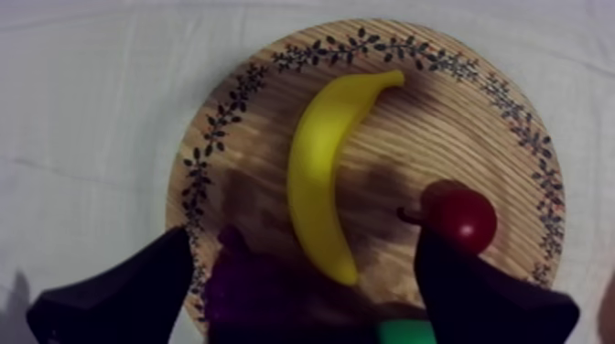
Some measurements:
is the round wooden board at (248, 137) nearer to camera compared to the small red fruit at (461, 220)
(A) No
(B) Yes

(A)

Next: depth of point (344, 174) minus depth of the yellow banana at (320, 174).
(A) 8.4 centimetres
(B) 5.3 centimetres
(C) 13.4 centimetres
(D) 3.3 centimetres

(D)

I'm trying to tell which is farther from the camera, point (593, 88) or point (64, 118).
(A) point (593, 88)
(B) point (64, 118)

(B)

